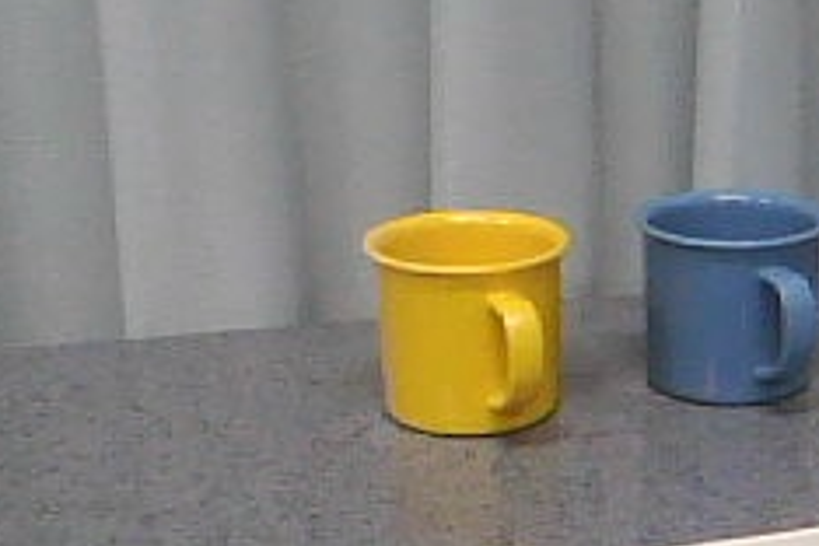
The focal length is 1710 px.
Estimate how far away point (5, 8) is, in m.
0.70
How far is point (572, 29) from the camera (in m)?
0.76
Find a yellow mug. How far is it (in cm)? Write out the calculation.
Pixel: (470, 278)
Endpoints: (379, 322), (558, 322)
Span in pixels = 558 - 379 = 179 px
True span ≈ 6.8 cm
Distance from the camera = focal length × true span / span in pixels = 1710 × 6.8 / 179 = 65.0 cm
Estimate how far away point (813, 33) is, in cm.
79.2
